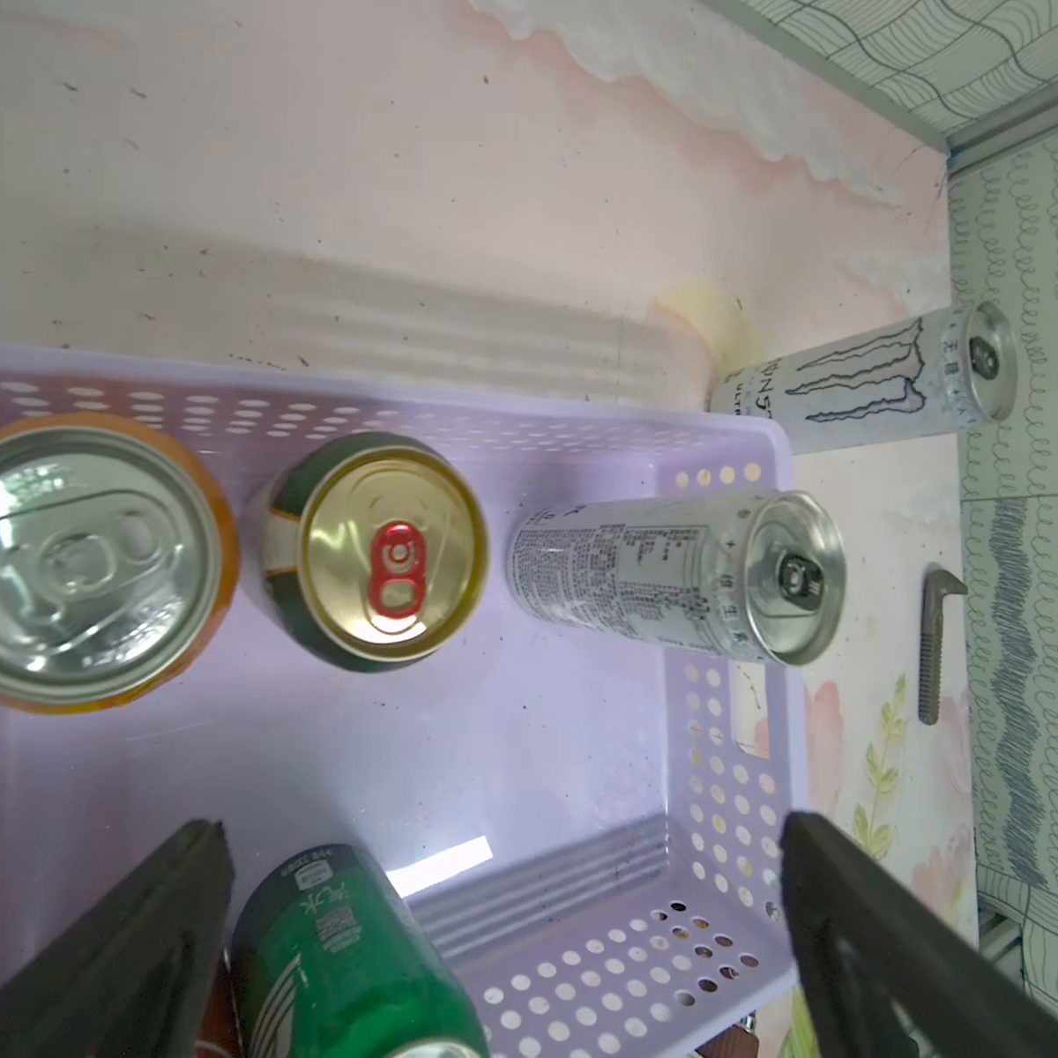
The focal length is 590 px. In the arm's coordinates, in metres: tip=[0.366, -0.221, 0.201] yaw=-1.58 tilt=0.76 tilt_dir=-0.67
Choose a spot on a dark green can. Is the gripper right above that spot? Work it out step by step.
Dark green can: at (346, 986)
Where the gripper would land: (287, 686)
Offset right in the picture ≈ 0.004 m
Offset up in the picture ≈ -0.069 m
Picture right, in the arm's axes = (cos(yaw), sin(yaw)) = (cos(-1.58), sin(-1.58)) = (-0.009, -1.000)
Picture up, in the arm's axes = (-sin(yaw), cos(yaw)) = (1.000, -0.009)
Move = offset right × picture right + offset up × picture up = 0.004 × (-0.009, -1.000) + (-0.069) × (1.000, -0.009) = (-0.069, -0.003) m
Target = tip + move = (0.366, -0.221) + (-0.069, -0.003) = (0.297, -0.224) m
Length of the move = √((-0.069)² + (-0.003)²) = 0.069 m
Lined up (within 0.02 m)? 0.069 ≥ 0.02, so no
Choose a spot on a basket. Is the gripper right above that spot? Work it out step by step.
Basket: at (552, 740)
Where the gripper would land: (287, 686)
Offset right in the picture ≈ 0.137 m
Offset up in the picture ≈ -0.038 m
Picture right, in the arm's axes = (cos(yaw), sin(yaw)) = (cos(-1.58), sin(-1.58)) = (-0.009, -1.000)
Picture up, in the arm's axes = (-sin(yaw), cos(yaw)) = (1.000, -0.009)
Move = offset right × picture right + offset up × picture up = 0.137 × (-0.009, -1.000) + (-0.038) × (1.000, -0.009) = (-0.039, -0.137) m
Target = tip + move = (0.366, -0.221) + (-0.039, -0.137) = (0.327, -0.358) m
Length of the move = √((-0.039)² + (-0.137)²) = 0.142 m
Lined up (within 0.02 m)? 0.142 ≥ 0.02, so no
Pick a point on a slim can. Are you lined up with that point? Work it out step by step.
Slim can: at (711, 575)
Where the gripper would land: (287, 686)
Offset right in the picture ≈ 0.106 m
Offset up in the picture ≈ 0.042 m
Picture right, in the arm's axes = (cos(yaw), sin(yaw)) = (cos(-1.58), sin(-1.58)) = (-0.009, -1.000)
Picture up, in the arm's axes = (-sin(yaw), cos(yaw)) = (1.000, -0.009)
Move = offset right × picture right + offset up × picture up = 0.106 × (-0.009, -1.000) + 0.042 × (1.000, -0.009) = (0.041, -0.106) m
Target = tip + move = (0.366, -0.221) + (0.041, -0.106) = (0.407, -0.327) m
Length of the move = √(0.041² + (-0.106)²) = 0.114 m
Lined up (within 0.02 m)? 0.114 ≥ 0.02, so no
